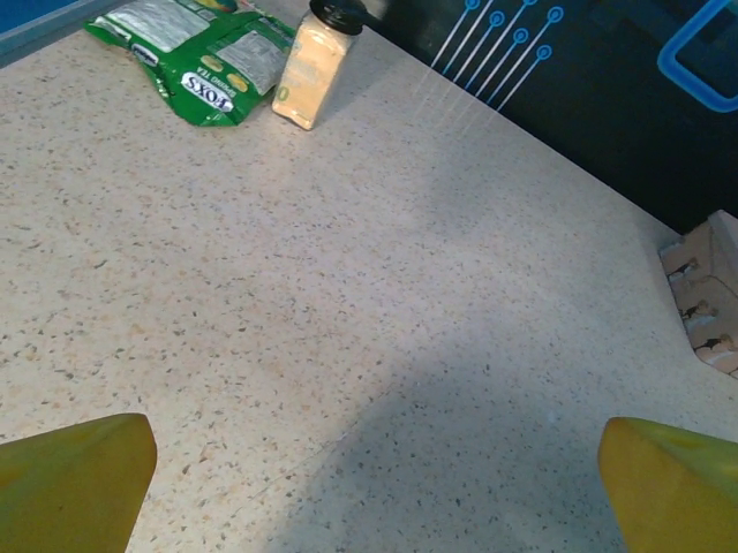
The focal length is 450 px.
Gripper-view vertical move to the spice jar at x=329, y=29: up
side offset from the jaws to the spice jar: 1.4 inches to the left
fingers to the spice jar forward along the gripper's axis: 12.2 inches
